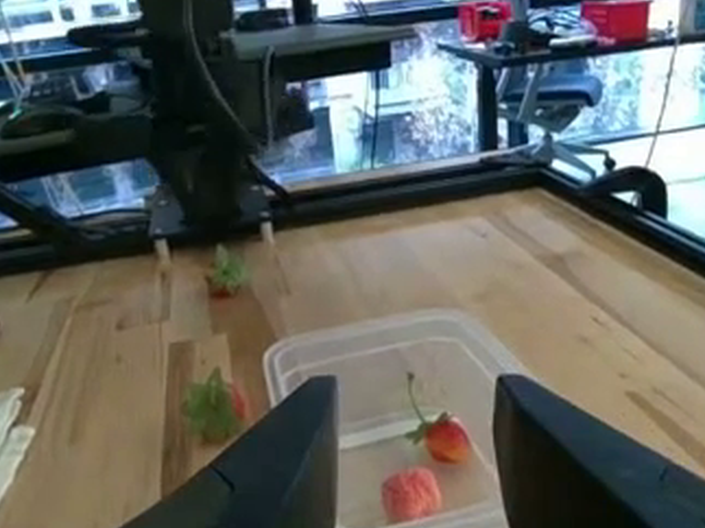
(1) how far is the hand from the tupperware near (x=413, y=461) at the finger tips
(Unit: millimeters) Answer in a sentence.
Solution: The tupperware near (x=413, y=461) is 291 millimetres away.
